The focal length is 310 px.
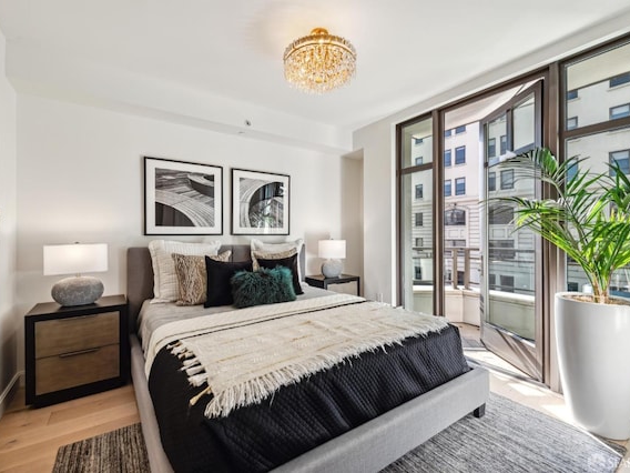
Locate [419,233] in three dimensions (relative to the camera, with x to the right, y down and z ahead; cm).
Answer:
(125, -3, 371)

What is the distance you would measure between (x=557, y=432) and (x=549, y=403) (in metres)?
0.41

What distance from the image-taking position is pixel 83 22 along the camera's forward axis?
6.74 feet

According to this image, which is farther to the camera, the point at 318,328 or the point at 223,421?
the point at 318,328

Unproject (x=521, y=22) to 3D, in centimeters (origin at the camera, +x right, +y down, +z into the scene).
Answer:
(145, -150, 218)

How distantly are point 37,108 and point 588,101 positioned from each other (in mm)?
4431

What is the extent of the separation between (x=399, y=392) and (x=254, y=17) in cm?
248

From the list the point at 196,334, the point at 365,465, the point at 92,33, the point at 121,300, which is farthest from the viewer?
the point at 121,300

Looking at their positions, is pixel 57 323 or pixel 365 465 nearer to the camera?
pixel 365 465

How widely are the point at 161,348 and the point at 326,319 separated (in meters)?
1.01

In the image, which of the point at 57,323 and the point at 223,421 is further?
the point at 57,323

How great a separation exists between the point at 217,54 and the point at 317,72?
3.08 feet

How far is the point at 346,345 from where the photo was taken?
1.59 m

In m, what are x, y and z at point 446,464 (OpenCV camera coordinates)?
(0.70, 1.23, 1.66)

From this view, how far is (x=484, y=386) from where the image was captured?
2037mm

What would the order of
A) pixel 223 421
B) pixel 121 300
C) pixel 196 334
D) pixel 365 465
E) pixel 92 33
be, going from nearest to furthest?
pixel 223 421 → pixel 365 465 → pixel 196 334 → pixel 92 33 → pixel 121 300

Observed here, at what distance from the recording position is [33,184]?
8.26 ft

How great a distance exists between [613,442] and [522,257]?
141 centimetres

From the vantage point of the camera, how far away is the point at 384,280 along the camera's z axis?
395cm

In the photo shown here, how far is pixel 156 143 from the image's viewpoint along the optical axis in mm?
3078

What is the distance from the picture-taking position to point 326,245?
384 centimetres

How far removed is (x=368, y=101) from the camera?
341 cm

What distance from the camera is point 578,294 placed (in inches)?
85.5
